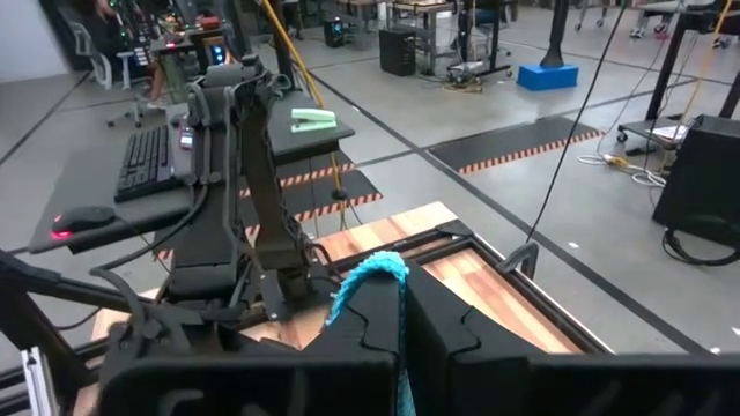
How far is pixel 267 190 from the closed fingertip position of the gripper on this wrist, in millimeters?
471

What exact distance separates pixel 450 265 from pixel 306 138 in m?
0.505

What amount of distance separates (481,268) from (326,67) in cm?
543.5

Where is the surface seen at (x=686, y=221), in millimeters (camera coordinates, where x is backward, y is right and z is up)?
(-1971, 1707, -57)

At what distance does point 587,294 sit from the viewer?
1.756 metres

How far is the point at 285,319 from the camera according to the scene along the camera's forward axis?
0.662 m

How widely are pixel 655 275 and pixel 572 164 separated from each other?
46.64 inches

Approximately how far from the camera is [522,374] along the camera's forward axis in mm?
40

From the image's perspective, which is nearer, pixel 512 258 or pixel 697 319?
pixel 512 258

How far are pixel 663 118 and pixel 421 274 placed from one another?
12.452ft

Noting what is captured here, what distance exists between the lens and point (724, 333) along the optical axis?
1536 mm

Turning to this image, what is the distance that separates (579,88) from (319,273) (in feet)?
14.746

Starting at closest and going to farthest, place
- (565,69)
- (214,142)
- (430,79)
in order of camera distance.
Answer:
(214,142), (565,69), (430,79)

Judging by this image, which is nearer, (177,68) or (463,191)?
(463,191)

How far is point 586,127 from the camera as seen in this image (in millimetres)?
3303

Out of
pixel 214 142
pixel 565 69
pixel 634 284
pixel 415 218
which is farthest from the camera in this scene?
pixel 565 69

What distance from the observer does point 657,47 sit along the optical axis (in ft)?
15.044

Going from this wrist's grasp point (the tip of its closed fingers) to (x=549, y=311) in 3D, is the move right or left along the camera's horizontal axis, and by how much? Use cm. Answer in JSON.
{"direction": "right", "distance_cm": 29.7}

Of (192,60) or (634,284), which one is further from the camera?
(192,60)

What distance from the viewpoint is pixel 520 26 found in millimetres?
5624

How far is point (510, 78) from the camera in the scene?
181.31 inches

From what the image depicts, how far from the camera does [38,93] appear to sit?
17.499ft

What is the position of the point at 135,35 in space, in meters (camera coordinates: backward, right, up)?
(-4.251, -2.629, 2.010)

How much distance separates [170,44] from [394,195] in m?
3.043

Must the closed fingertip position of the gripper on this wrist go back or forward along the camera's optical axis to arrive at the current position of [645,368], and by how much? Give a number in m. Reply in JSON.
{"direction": "back", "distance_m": 0.074}

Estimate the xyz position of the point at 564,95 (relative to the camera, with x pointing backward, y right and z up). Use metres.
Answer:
(-4.018, 2.155, 1.245)

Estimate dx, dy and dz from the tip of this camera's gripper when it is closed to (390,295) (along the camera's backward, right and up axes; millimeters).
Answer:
(29, -5, 0)
